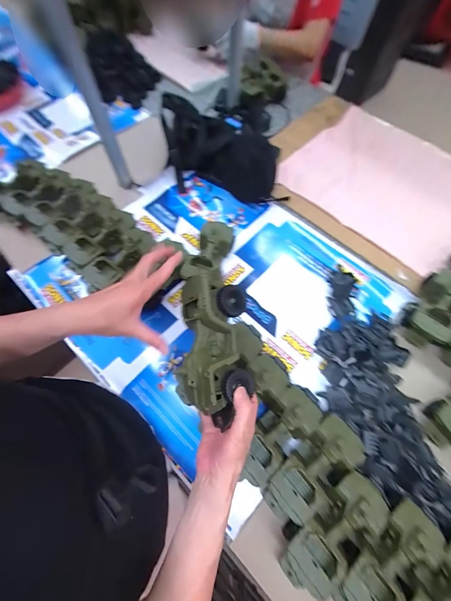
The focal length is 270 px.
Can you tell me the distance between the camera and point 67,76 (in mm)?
879

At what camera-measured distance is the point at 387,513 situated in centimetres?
41.8

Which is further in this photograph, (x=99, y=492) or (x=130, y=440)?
(x=130, y=440)

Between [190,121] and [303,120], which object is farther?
[303,120]

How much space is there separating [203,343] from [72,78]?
994 mm

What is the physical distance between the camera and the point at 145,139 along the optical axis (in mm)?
826

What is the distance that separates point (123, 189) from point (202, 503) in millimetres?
772

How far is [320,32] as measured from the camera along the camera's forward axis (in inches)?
41.07

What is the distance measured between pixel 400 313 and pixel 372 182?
412mm

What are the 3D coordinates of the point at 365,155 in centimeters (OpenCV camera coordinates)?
(42.0, -43.7, 80.3)

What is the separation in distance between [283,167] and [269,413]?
660 mm

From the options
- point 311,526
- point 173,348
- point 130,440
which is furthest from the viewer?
point 173,348

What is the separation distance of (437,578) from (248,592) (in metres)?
0.77

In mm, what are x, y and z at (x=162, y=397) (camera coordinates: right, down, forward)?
(-129, 199, 546)

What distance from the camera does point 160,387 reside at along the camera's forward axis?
55.1 centimetres

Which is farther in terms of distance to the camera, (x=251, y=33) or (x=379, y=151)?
(x=251, y=33)

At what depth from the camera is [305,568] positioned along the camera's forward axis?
38.2 centimetres

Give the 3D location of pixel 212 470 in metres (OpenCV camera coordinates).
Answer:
(-0.015, 0.196, 0.307)

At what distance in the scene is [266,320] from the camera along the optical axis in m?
0.61

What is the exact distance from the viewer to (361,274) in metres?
0.66

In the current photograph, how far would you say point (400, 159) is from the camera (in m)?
0.81

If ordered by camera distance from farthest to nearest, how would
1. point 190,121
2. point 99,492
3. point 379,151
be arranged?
point 379,151
point 190,121
point 99,492

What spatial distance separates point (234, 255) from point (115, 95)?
2.641ft
